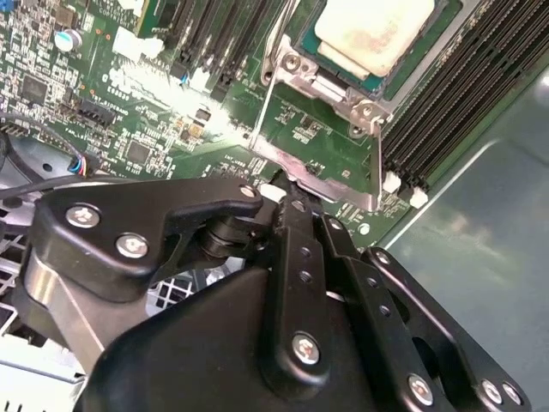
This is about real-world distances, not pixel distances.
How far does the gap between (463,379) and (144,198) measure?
0.090 metres

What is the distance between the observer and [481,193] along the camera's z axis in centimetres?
17.9

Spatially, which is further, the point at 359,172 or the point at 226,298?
the point at 359,172

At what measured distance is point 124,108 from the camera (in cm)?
18.0

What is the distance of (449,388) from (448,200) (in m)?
0.133

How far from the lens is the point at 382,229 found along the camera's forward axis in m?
0.226

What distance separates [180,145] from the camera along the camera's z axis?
0.192 metres

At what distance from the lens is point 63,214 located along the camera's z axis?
6.7 centimetres

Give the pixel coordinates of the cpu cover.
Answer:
(322, 172)

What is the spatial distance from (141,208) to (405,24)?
142 millimetres

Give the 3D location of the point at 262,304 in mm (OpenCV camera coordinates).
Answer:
(-2, 22, 76)

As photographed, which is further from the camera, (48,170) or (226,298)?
(48,170)

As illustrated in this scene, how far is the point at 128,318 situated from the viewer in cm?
6.6

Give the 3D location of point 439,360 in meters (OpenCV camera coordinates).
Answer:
(0.046, 0.043, 0.093)

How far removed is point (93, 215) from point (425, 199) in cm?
17.3

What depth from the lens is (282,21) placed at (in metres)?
0.156

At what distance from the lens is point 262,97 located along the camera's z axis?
6.98 inches

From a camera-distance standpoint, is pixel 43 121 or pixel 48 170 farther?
pixel 48 170
